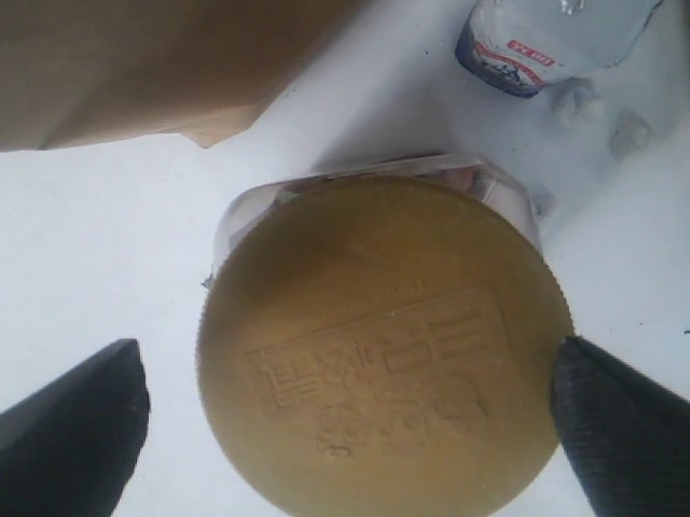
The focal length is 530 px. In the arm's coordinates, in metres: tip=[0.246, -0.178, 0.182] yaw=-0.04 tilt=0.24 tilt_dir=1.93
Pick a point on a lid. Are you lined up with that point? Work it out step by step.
Lid: pixel (377, 345)
Going straight down, the gripper lands at: (350, 375)
Error right in the picture ≈ 0.006 m
Error up in the picture ≈ 0.007 m
Picture right, in the arm's axes = (cos(yaw), sin(yaw)) = (cos(-0.04), sin(-0.04)) = (0.999, -0.040)
Picture up, in the arm's axes = (-sin(yaw), cos(yaw)) = (0.040, 0.999)
Move = error right × picture right + error up × picture up = 0.006 × (0.999, -0.040) + 0.007 × (0.040, 0.999) = (0.006, 0.007) m
Target = tip + move = (0.246, -0.178) + (0.006, 0.007) = (0.252, -0.171) m
Distance to move = √(0.006² + 0.007²) = 0.009 m
Lined up (within 0.02 m)? 0.009 < 0.02, so yes
